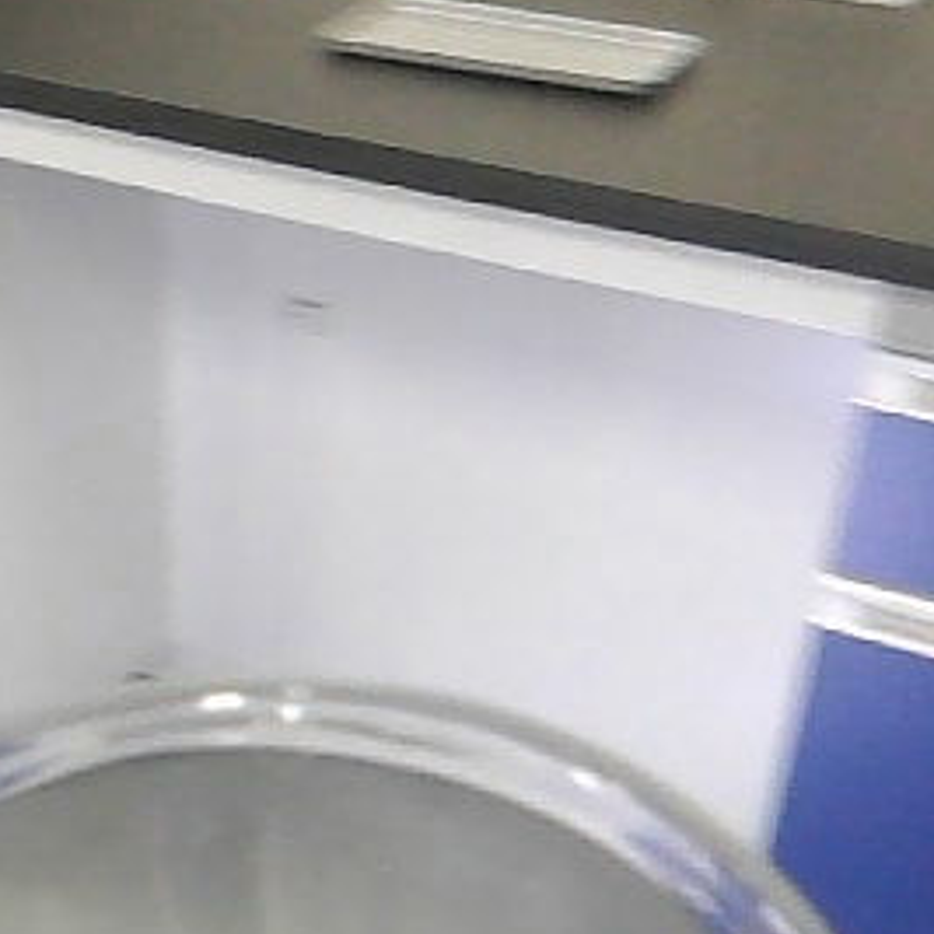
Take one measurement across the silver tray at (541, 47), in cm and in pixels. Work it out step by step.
Real size ≈ 27.0 cm
Edge pixels: (331, 18), (688, 68)
Size in the image = sqrt((688 - 331)^2 + (68 - 18)^2) = 360 px
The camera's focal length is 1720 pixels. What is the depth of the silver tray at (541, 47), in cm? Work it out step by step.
Distance = focal length * real size / size in the image = 1720 * 27.0 / 360 = 129.0 cm
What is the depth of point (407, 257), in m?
1.49
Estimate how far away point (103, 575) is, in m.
1.69
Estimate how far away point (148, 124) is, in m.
1.11
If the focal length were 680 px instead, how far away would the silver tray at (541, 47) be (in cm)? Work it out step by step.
Distance = focal length * real size / size in the image = 680 * 27.0 / 360 = 51.0 cm
